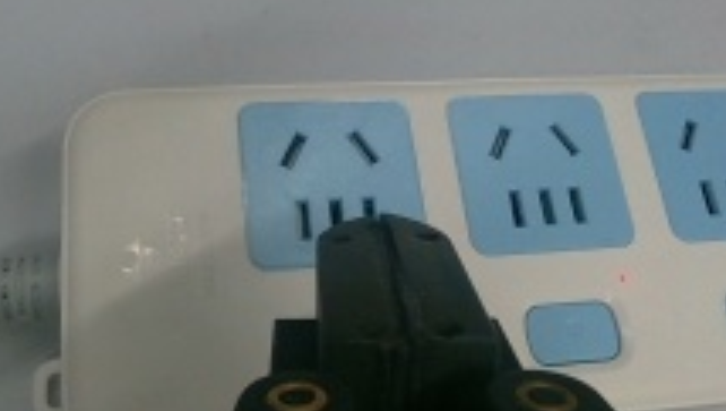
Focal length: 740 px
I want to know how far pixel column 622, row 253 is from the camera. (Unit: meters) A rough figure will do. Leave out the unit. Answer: 0.15
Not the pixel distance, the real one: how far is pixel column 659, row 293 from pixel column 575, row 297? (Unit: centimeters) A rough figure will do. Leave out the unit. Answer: 2
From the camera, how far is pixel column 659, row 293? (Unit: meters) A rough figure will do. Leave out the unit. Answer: 0.15
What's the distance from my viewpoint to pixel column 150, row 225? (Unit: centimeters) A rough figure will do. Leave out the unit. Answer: 13
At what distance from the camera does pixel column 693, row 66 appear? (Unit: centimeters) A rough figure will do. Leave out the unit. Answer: 21
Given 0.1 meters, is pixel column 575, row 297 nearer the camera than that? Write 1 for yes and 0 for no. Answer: 0
